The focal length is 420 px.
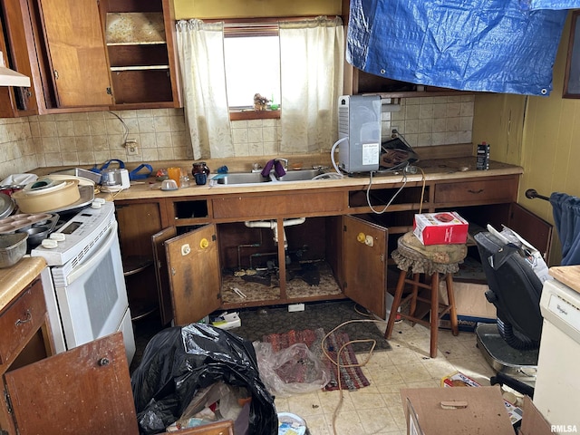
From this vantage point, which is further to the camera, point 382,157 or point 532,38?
point 382,157

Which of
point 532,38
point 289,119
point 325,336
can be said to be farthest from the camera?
point 289,119

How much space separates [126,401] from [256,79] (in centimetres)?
223

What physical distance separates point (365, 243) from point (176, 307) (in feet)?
3.71

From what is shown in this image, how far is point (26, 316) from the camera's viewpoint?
53.6 inches

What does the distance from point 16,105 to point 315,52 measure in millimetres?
1797

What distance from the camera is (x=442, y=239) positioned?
2125 mm

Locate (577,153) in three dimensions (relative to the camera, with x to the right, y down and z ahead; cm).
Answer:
(150, -33, 220)

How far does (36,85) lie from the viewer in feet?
7.52

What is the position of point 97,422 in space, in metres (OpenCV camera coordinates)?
(-0.65, 0.69, 1.42)

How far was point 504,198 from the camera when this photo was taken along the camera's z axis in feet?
8.86

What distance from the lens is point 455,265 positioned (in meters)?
2.12

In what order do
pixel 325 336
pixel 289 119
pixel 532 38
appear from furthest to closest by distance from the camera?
pixel 289 119 > pixel 325 336 > pixel 532 38

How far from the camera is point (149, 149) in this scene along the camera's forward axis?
2.97 meters

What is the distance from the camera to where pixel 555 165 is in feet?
7.72

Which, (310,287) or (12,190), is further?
(310,287)

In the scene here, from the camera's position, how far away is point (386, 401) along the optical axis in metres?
1.94

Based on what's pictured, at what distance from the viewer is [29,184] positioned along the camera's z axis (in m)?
1.98

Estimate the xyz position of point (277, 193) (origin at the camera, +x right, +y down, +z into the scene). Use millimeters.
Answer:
(-73, -144, 2529)

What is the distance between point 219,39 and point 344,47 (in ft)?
2.72

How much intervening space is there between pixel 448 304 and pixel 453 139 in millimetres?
1385

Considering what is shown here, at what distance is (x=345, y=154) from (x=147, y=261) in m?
1.37
